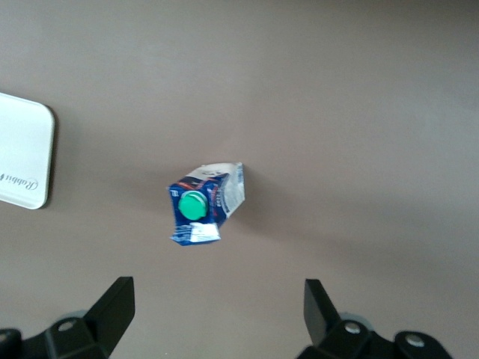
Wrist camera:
For the jaws to reach the green cap at (x=191, y=206), they need to travel 1.8 inches left, 0.3 inches up and 7.2 inches forward.
